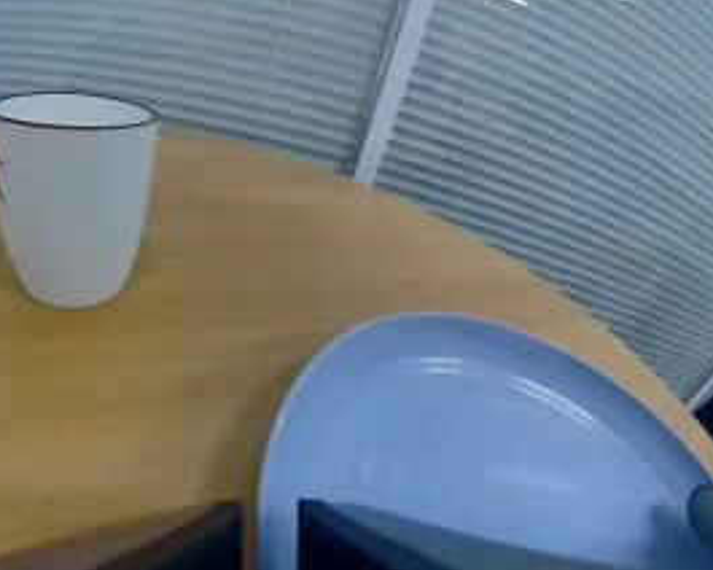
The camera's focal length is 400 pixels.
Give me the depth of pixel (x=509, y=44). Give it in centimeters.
52.5 centimeters.
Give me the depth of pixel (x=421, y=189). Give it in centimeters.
62.9 centimeters.
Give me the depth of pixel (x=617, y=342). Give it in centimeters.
38.0 centimeters.
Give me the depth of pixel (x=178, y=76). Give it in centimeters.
50.1 centimeters.
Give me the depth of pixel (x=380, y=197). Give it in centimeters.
49.7 centimeters.
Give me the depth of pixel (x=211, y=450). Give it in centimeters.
14.1 centimeters.
